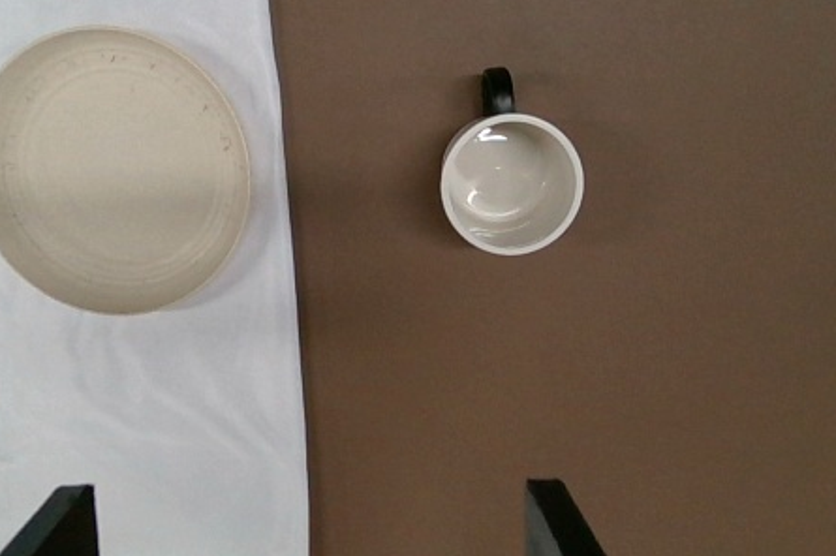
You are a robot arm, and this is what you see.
The lateral correction needed for the white mug is to the right.
In the wrist camera image, pointing straight at the white mug requires the gripper to move up.
Looking down the gripper's axis, the fingertips are behind the white mug by 41.1 cm.
